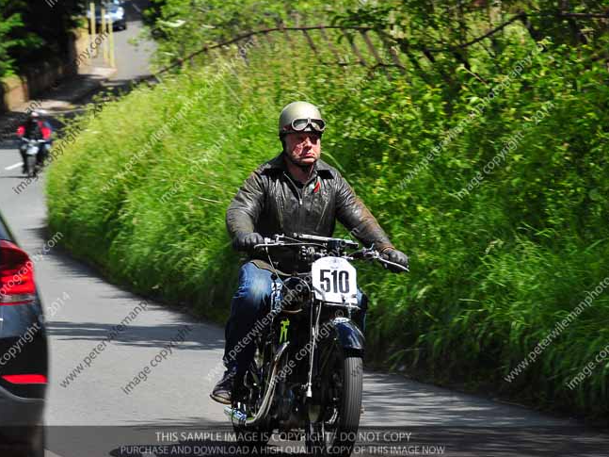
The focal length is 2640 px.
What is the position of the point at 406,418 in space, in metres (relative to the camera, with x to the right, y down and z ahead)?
(0.65, 1.22, 17.02)

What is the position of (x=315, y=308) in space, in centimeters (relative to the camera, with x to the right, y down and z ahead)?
(6, 42, 1375)

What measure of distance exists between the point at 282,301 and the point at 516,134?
886 cm

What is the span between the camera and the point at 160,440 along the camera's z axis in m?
15.7

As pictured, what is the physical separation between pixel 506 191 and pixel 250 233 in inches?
310

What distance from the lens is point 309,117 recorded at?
1463 cm

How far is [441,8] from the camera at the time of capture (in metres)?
25.3

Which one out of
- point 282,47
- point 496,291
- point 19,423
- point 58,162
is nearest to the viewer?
point 19,423

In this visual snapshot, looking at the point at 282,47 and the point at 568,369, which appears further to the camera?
the point at 282,47

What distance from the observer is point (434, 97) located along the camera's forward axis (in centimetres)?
2414

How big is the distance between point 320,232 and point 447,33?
10630mm

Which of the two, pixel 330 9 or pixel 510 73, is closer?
pixel 510 73

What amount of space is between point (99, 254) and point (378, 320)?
14.5 meters

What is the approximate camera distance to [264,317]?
14.3m

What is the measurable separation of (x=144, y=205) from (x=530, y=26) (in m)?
8.79

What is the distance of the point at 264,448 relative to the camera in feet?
49.4

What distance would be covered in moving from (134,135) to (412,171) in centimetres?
1423

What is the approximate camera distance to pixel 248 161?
28841 mm

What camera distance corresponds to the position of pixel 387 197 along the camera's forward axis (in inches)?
927

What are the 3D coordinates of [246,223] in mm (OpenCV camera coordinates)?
(-321, -26, 14537)

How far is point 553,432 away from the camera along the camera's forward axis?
15940 mm

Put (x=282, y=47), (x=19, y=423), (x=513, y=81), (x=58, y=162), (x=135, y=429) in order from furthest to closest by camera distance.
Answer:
1. (x=58, y=162)
2. (x=282, y=47)
3. (x=513, y=81)
4. (x=135, y=429)
5. (x=19, y=423)

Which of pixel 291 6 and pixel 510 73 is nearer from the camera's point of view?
pixel 510 73
